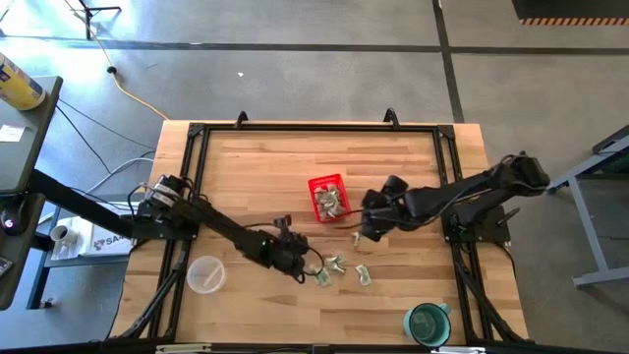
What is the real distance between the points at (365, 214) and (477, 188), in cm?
25.4
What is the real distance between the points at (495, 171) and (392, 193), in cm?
27.6
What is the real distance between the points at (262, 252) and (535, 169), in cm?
65.2
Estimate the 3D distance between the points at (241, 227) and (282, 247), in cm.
17.7
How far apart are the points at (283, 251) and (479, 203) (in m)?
0.548
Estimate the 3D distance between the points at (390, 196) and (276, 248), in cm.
34.4
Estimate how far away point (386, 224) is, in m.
0.738
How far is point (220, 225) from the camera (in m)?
0.711
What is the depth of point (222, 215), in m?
0.714
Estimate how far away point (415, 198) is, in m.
0.706
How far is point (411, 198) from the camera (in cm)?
71.0
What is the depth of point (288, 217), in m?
0.933
